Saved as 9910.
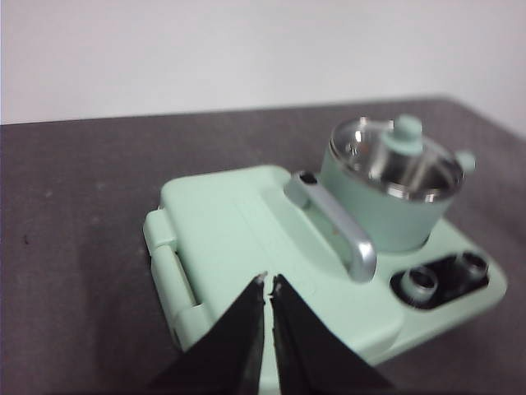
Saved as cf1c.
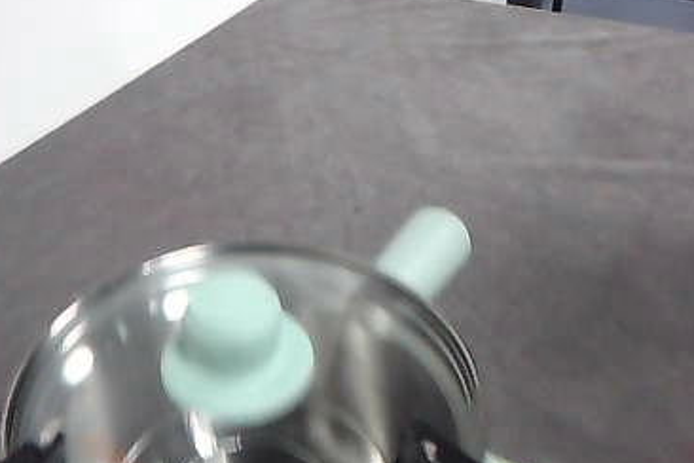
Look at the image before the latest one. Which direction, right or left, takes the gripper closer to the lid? right
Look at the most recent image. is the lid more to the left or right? left
